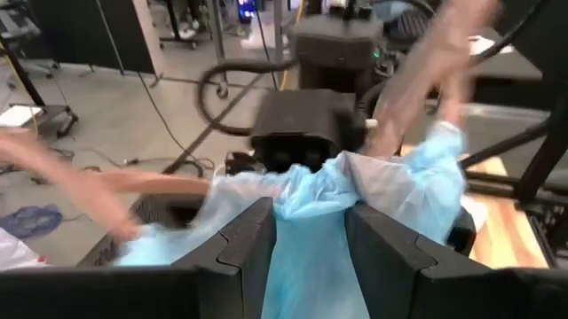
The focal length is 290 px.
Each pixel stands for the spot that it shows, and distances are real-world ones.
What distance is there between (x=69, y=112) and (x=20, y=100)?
50.0cm

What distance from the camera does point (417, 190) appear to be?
113mm

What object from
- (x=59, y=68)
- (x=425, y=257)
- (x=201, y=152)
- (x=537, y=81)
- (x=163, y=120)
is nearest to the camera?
(x=425, y=257)

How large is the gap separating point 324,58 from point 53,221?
206.3 centimetres

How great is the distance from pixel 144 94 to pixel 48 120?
0.866m

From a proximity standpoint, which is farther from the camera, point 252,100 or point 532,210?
point 252,100

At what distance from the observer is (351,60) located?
0.608ft

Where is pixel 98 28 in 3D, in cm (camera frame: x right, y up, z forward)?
(-197.0, 140.4, 297.5)

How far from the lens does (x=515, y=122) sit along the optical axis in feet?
8.238

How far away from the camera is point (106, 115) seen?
2.623 meters

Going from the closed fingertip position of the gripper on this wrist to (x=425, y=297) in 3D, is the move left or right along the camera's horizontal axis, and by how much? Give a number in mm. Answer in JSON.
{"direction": "right", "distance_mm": 18}

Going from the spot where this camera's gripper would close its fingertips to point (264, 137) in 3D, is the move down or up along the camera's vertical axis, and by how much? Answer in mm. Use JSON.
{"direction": "up", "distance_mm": 32}

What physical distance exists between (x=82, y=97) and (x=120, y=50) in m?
0.660

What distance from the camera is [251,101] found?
111.19 inches

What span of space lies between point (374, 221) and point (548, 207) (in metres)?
0.934

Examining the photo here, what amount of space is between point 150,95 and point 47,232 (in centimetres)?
171.8

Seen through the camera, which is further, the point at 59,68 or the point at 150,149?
the point at 59,68

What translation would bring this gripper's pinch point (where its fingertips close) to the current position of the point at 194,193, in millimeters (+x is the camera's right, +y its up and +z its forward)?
(-70, -1, 77)

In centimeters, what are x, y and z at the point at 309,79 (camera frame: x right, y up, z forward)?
(1.6, 5.9, 20.3)

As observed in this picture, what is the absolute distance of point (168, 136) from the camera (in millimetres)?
2351

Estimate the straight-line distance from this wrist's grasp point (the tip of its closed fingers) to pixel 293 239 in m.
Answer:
0.014

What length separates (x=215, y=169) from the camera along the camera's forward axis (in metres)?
1.990

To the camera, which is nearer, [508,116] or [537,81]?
[537,81]

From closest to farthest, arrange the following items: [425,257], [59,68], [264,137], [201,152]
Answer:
[425,257] → [264,137] → [201,152] → [59,68]

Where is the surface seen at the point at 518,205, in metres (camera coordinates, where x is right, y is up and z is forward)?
(0.606, -0.111, 0.741)

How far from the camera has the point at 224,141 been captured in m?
2.284

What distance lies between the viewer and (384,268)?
0.074 m
